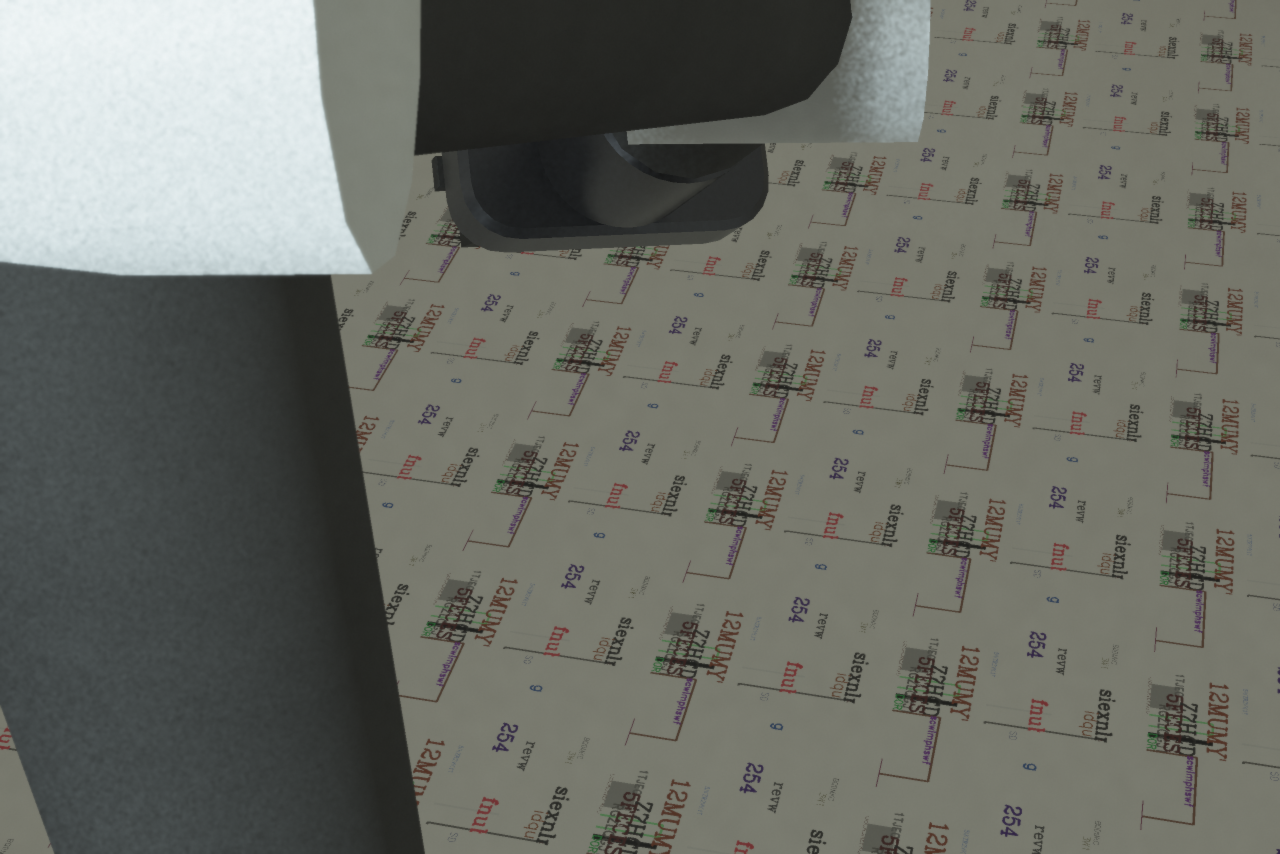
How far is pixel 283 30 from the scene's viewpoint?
0.591 feet

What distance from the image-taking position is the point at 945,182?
2771mm

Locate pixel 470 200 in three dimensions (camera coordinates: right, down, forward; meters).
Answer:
(-0.052, -0.070, 0.641)

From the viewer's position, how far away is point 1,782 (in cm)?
193.3

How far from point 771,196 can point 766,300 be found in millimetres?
251

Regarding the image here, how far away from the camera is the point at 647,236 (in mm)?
663

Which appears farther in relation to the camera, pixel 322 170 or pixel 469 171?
pixel 469 171

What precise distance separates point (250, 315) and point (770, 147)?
2.669m

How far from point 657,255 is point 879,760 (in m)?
0.910

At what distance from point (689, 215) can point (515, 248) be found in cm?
5.6

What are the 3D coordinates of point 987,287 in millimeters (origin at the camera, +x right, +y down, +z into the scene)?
(429, -172, 2564)

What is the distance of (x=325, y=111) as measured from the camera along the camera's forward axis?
0.185 meters

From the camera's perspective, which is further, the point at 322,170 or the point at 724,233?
the point at 724,233

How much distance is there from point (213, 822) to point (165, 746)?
1.7cm

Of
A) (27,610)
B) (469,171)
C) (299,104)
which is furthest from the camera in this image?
(469,171)

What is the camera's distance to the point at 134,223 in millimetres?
195

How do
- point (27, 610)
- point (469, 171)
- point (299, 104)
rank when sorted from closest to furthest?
point (299, 104) → point (27, 610) → point (469, 171)

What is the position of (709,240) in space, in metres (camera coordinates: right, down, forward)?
(0.023, -0.061, 0.681)

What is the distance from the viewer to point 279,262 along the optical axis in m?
0.206

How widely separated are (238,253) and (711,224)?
1.536ft

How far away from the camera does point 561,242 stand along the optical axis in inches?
25.89

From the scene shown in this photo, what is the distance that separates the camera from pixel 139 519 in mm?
232
